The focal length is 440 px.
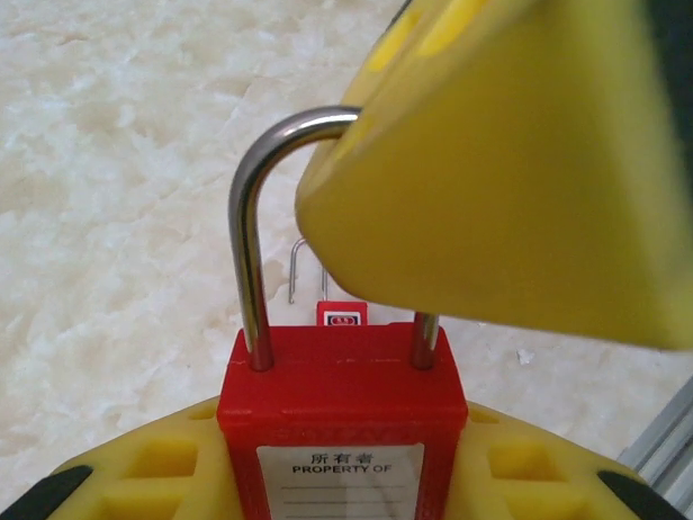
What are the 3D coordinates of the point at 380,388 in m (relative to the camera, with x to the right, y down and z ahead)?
(0.005, 0.020, 0.070)

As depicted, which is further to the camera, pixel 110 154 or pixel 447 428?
pixel 110 154

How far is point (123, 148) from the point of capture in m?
0.384

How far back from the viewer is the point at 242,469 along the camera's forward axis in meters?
0.071

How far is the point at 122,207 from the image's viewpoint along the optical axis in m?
0.365

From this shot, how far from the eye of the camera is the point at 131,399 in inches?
12.46

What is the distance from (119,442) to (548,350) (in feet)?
1.177

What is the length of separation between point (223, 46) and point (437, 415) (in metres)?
0.455

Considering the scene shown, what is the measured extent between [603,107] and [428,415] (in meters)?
0.050

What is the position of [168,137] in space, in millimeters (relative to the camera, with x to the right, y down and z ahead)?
(-159, -109, 392)

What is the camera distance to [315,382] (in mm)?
72

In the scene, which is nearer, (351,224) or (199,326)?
(351,224)

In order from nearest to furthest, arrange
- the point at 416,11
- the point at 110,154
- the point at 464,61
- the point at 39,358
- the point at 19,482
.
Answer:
the point at 464,61, the point at 416,11, the point at 19,482, the point at 39,358, the point at 110,154

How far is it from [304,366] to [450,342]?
0.980ft

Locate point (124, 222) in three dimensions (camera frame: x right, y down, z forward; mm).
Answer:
(-184, -31, 361)

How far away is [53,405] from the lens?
1.016ft

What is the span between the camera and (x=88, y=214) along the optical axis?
36.0 cm

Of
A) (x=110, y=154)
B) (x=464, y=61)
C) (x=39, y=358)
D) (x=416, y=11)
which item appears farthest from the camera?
(x=110, y=154)

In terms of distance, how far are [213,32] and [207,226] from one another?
21.2 cm

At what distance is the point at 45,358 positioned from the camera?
32.0 centimetres

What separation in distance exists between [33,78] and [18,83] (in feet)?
0.043

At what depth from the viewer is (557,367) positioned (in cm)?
35.7

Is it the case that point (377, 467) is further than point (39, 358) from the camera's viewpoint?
No
